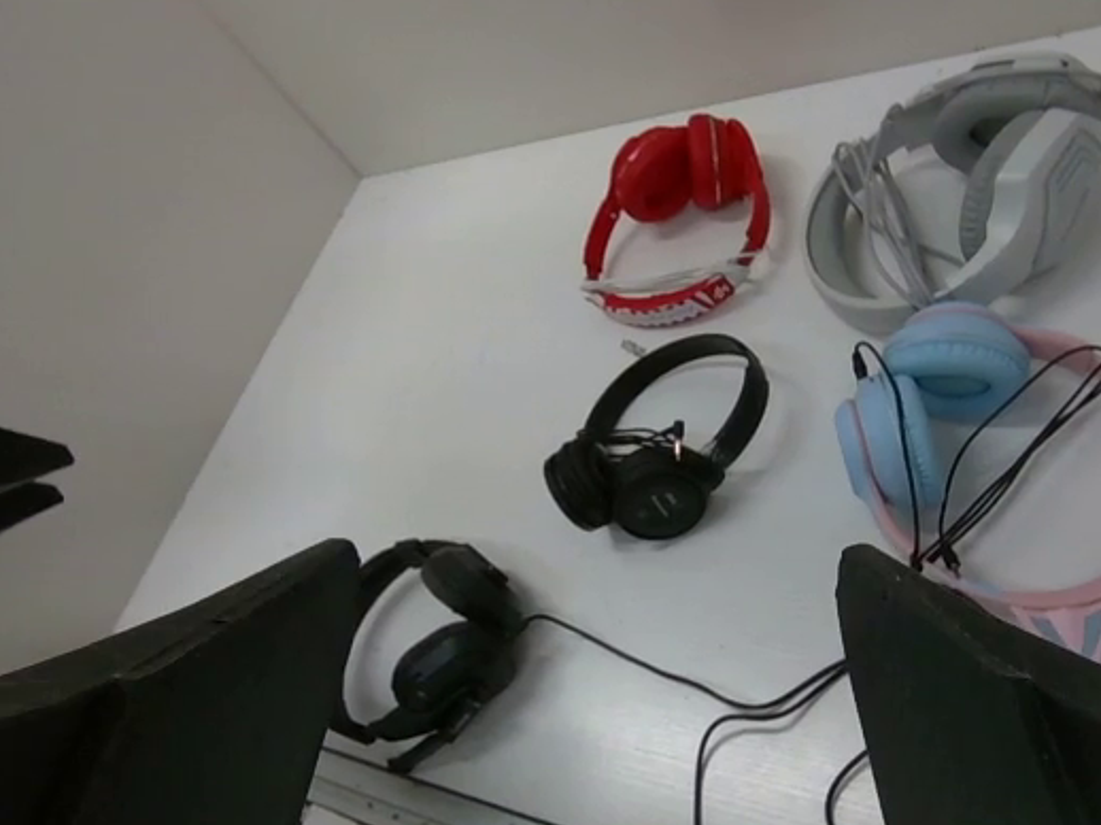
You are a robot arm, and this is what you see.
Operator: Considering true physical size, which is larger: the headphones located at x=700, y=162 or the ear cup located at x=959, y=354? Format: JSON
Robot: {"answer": "headphones"}
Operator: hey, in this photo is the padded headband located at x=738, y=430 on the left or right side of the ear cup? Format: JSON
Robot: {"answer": "left"}
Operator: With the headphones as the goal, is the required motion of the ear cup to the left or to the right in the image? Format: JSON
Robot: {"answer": "left"}
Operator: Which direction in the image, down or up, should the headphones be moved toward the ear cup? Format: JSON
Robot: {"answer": "down"}
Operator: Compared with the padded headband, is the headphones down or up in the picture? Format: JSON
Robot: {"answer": "up"}
